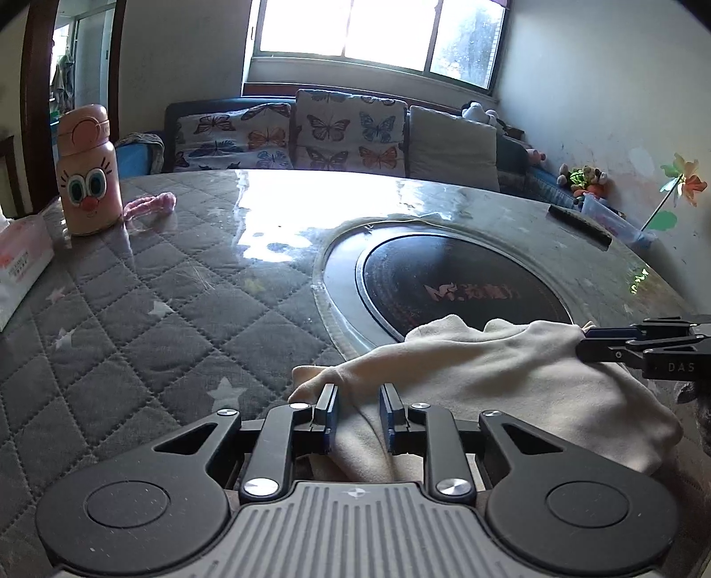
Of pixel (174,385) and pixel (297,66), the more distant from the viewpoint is pixel (297,66).
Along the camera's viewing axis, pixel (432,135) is 5.5 feet out.
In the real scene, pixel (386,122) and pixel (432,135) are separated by 1.0 feet, point to point.
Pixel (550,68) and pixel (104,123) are 9.2 feet apart.
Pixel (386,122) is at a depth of 5.2 feet.
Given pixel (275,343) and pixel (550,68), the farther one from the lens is pixel (550,68).
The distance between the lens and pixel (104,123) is 0.8 feet.
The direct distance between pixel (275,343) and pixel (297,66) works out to 8.2 feet.
